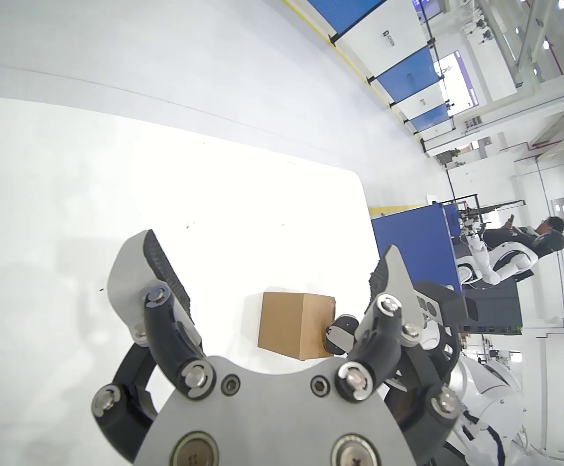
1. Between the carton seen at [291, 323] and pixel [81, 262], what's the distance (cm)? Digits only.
23.8
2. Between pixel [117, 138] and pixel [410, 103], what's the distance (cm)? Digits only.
603.1
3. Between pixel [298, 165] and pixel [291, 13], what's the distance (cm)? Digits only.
269.5
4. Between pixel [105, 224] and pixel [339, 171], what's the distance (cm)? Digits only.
56.5
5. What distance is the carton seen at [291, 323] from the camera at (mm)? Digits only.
275
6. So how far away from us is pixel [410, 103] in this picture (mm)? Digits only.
4472
